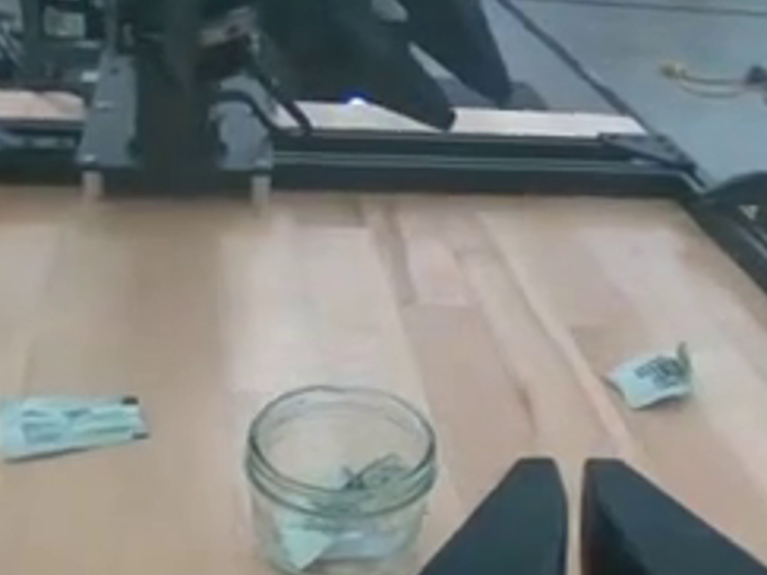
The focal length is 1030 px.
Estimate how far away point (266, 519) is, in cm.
38.6
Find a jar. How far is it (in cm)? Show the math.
Location: (342, 447)
Opposite edges: (250, 486), (434, 486)
Apparent span = 434 - 250 = 184 px
Actual span ~ 6.6 cm
Distance from the camera = focal length * actual span / apparent span = 1030 * 6.6 / 184 = 36.9 cm
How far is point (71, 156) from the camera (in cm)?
66.8
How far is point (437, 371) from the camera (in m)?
0.528
